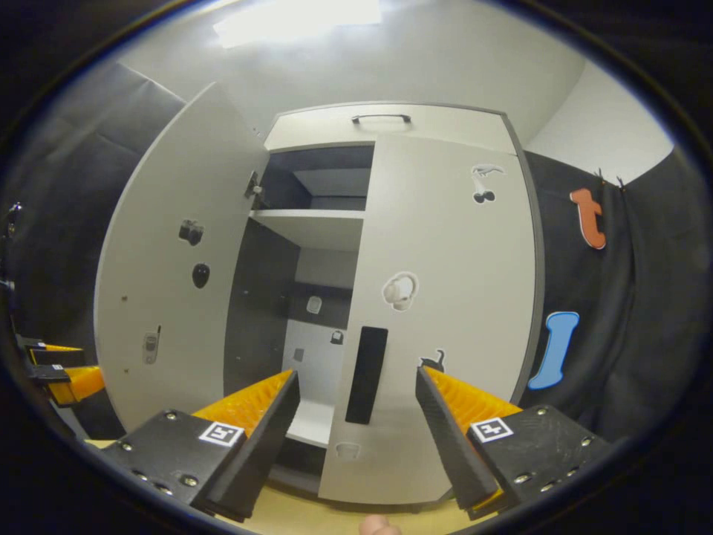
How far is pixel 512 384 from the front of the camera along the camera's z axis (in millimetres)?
244

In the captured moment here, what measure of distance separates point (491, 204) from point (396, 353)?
0.886ft

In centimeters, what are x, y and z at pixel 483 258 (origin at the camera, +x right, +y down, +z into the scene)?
(16.9, -1.4, 28.5)

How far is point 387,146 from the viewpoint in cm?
34.9

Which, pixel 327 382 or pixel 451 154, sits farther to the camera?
pixel 327 382

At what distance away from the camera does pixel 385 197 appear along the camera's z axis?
0.324 metres

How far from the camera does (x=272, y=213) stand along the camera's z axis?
1.321 feet

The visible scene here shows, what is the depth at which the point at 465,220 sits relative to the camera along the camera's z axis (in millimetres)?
299

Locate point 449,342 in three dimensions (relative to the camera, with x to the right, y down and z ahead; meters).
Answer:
(0.116, 0.105, 0.268)

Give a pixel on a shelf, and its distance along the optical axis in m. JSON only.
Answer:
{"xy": [313, 223], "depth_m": 0.424}

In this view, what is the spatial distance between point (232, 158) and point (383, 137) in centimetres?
25.5

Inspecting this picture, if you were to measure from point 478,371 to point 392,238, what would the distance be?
0.232 m

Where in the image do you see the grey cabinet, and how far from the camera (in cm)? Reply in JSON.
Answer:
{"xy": [324, 122], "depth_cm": 39.9}

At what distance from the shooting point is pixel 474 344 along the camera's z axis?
26.3 cm

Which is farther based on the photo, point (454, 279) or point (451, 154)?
point (451, 154)

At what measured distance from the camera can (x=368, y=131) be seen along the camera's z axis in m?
0.375

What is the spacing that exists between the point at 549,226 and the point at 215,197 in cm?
87.9

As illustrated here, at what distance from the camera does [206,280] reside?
294mm

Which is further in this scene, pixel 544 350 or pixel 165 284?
pixel 544 350
